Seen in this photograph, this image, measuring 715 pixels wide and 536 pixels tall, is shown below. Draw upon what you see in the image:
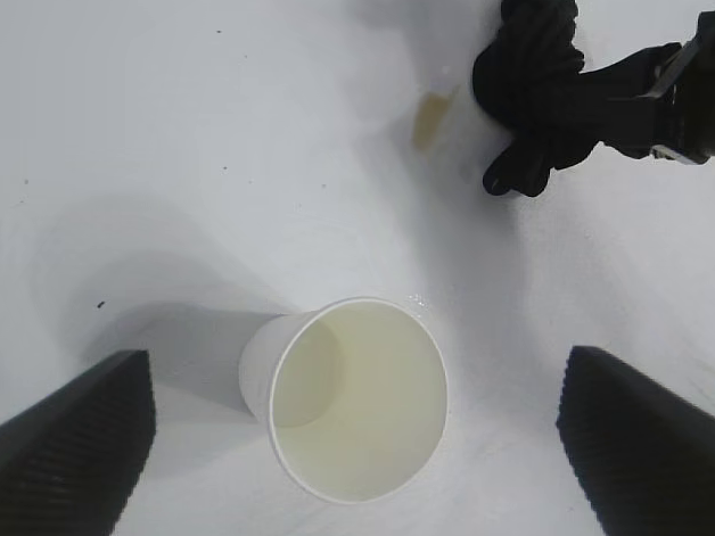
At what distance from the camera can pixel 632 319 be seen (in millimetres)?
354

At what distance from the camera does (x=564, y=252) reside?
33.4 centimetres

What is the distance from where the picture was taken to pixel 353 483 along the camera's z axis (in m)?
0.205

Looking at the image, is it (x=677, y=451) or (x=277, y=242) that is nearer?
(x=677, y=451)

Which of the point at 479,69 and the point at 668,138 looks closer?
the point at 668,138

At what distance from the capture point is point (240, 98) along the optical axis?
258mm

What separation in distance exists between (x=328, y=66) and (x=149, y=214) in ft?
0.356

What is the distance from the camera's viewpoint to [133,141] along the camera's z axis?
0.779 feet

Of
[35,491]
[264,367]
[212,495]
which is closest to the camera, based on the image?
[35,491]

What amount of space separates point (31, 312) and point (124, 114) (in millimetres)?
84

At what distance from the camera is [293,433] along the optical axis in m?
0.259

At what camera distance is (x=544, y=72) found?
290 millimetres

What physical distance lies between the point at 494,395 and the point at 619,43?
0.757 ft

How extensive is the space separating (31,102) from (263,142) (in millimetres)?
90

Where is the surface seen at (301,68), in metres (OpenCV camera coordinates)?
(-0.026, -0.092, 0.271)

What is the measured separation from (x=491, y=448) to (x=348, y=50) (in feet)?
0.702

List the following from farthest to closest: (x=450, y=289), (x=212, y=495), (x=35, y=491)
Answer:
(x=450, y=289) > (x=212, y=495) > (x=35, y=491)

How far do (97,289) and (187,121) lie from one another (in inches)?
3.06

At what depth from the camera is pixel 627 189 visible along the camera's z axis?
1.175 feet

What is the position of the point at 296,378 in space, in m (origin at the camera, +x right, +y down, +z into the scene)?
(-0.027, 0.049, 0.264)

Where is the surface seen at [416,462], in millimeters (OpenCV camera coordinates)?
(21, 68, 209)

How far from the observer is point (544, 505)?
0.322 metres

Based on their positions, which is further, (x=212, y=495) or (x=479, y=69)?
(x=479, y=69)
